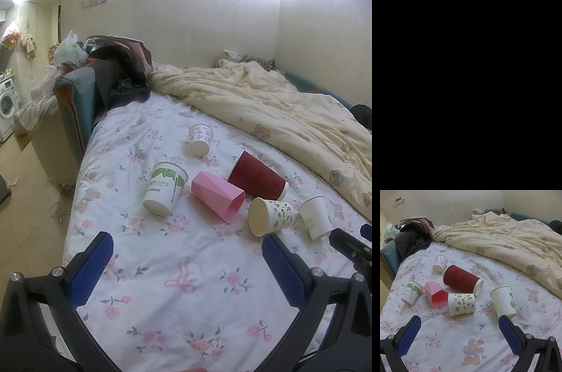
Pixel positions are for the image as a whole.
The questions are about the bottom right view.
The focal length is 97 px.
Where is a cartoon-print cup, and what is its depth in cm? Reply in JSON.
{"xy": [462, 304], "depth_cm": 25.2}
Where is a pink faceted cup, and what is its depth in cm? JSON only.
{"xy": [436, 294], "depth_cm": 29.1}
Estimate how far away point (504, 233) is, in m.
0.61
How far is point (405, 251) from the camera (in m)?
0.66
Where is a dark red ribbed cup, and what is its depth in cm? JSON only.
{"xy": [462, 279], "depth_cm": 32.4}
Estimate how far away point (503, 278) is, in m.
0.34
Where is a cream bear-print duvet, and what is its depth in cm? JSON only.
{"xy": [526, 244], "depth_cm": 41.8}
